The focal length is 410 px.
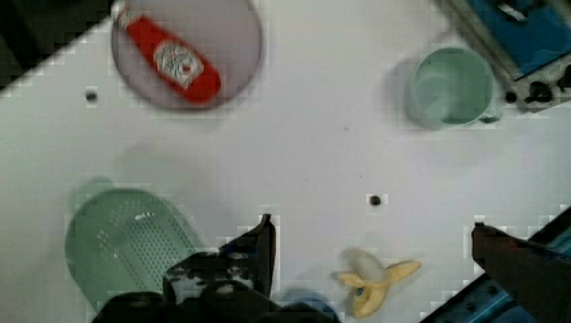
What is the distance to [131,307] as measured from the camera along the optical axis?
9.3cm

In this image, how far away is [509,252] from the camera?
143 millimetres

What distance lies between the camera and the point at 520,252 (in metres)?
0.137

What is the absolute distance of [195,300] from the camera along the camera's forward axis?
0.100 metres

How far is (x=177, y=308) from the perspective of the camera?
0.320 feet

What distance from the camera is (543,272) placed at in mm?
124

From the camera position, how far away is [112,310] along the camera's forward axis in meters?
0.093

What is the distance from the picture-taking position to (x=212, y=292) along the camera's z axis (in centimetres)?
10.0
